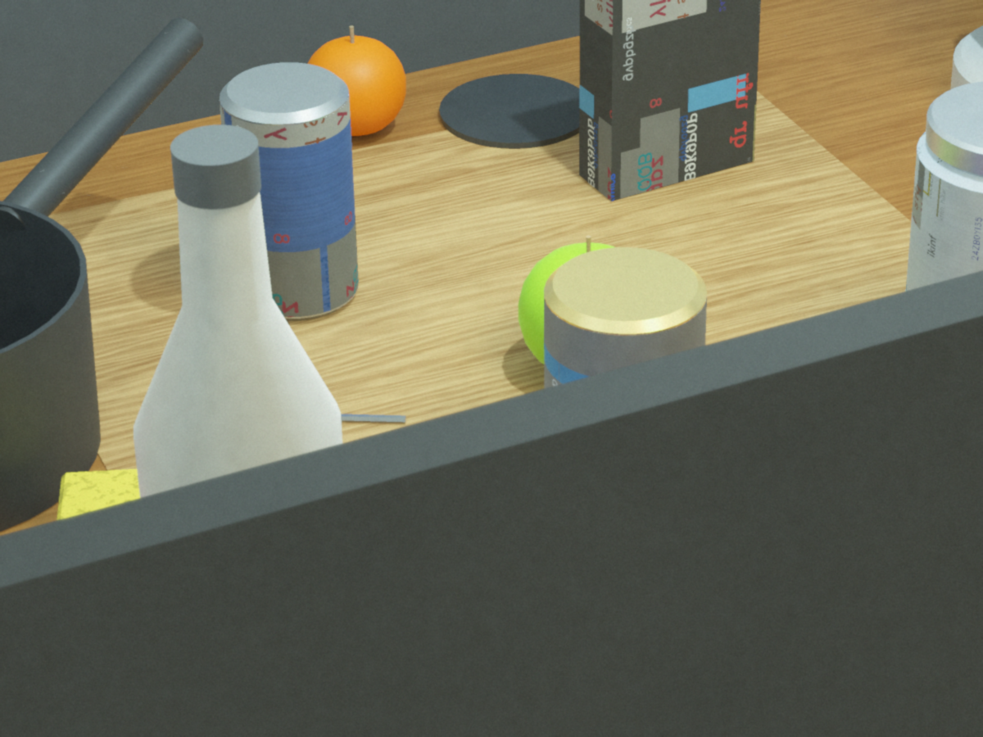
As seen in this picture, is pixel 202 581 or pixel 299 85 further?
pixel 299 85

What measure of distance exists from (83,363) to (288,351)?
1.061 ft

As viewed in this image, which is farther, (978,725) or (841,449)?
(978,725)

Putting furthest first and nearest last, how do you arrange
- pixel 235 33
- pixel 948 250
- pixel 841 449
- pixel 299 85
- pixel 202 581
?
pixel 235 33 > pixel 299 85 > pixel 948 250 > pixel 841 449 > pixel 202 581

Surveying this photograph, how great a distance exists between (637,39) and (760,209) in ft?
0.396

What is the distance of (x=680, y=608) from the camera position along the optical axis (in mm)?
707

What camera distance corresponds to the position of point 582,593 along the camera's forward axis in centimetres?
68.9

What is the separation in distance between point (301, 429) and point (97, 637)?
1.018 feet

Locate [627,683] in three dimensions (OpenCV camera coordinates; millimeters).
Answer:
(37, 86, 713)

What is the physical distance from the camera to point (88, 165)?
1326mm

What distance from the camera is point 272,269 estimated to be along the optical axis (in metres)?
1.354

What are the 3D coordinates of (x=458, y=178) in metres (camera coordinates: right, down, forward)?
(-0.019, -0.109, 1.503)

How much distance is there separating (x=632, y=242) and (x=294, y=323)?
19.8 centimetres

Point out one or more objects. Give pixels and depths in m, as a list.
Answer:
- can [301,182]: 1.326 m

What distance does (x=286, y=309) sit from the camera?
1365 mm

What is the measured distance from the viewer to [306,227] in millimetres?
1341

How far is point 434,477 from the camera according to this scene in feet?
2.125

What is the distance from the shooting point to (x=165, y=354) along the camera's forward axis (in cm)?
93.6
